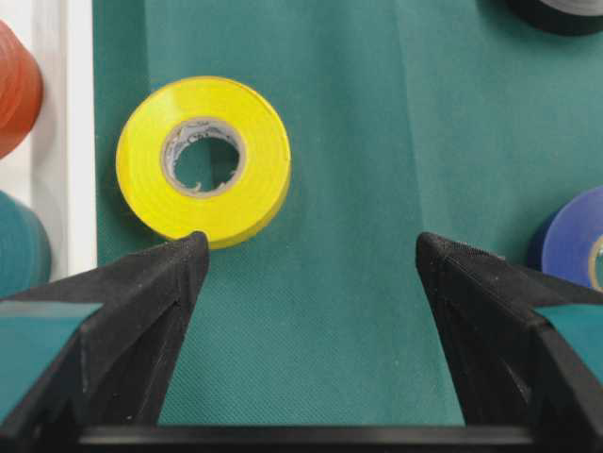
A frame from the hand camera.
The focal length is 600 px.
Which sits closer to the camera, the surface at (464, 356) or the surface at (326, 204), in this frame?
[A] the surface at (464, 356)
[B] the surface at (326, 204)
[A]
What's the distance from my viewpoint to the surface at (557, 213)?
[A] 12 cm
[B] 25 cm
[B]
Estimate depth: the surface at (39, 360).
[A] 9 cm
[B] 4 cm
[A]
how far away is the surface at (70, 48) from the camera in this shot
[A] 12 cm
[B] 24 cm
[B]
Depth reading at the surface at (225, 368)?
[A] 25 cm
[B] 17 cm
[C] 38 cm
[A]
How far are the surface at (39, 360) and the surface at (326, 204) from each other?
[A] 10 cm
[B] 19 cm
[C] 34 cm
[B]
